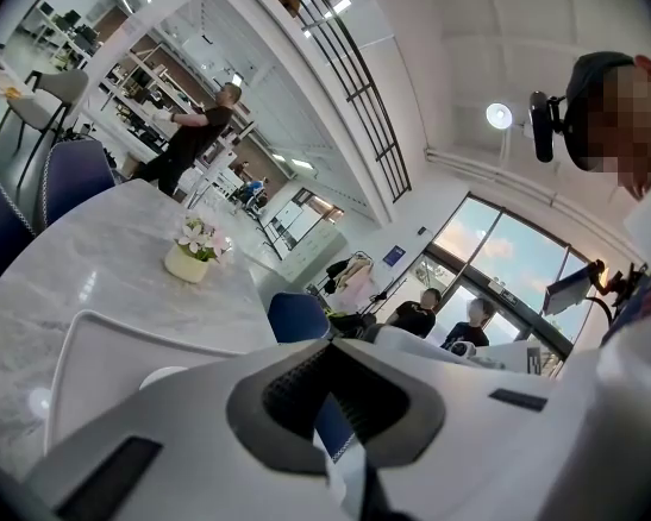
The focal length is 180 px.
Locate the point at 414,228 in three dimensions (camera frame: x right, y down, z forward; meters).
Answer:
(1.868, -0.651, 3.501)

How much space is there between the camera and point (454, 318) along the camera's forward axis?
2700mm

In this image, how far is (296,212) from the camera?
527.2 centimetres

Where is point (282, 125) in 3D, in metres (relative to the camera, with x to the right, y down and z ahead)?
(-1.014, -3.137, 3.524)

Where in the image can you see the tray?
[105, 339]

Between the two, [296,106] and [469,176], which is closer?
[296,106]

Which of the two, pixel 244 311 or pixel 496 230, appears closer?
pixel 244 311

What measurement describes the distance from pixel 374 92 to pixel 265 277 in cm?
389.2

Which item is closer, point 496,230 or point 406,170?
point 496,230

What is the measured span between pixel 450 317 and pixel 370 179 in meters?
2.918

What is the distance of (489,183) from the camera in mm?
2692

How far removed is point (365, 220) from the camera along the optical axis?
4092mm

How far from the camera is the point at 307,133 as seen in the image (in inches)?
125.08

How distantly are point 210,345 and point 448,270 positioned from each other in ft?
12.146

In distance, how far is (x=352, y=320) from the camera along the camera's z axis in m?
2.952

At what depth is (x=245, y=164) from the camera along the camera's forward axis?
193.34 inches

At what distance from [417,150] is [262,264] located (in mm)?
4382

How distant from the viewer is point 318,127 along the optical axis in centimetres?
259.3
